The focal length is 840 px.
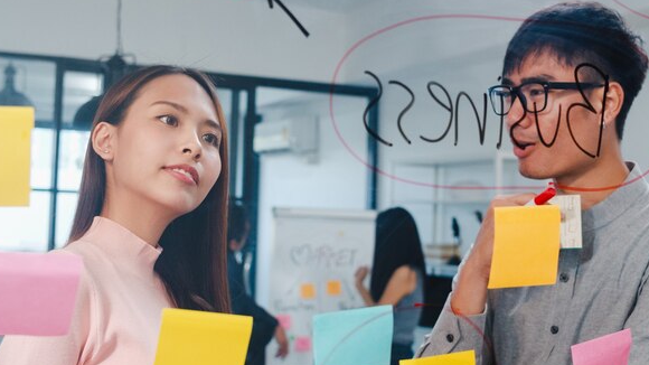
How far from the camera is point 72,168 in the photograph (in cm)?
92

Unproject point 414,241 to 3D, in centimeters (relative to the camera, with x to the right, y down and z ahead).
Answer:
(13, 8, 121)

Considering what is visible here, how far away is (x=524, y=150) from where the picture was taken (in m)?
1.29

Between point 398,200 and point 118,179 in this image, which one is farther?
point 398,200

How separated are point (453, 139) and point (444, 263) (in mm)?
188

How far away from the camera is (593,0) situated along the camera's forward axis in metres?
1.34

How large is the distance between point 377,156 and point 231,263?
28cm

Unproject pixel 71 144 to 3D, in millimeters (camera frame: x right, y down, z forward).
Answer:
(-278, -41, 915)

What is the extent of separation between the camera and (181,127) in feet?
3.17

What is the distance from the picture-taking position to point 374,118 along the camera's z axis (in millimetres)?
1186

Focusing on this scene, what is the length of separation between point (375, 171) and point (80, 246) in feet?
1.44

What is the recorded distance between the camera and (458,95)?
1271mm

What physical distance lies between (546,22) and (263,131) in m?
0.53

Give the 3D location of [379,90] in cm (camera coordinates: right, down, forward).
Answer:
(8, -13, 119)

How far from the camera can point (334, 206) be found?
3.58ft

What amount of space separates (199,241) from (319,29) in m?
0.33

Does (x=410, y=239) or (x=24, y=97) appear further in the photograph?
(x=410, y=239)

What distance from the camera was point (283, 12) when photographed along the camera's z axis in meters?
1.08

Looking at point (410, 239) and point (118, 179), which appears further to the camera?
point (410, 239)

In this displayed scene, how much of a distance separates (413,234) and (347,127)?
183 millimetres

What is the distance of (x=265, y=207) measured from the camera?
1048 millimetres
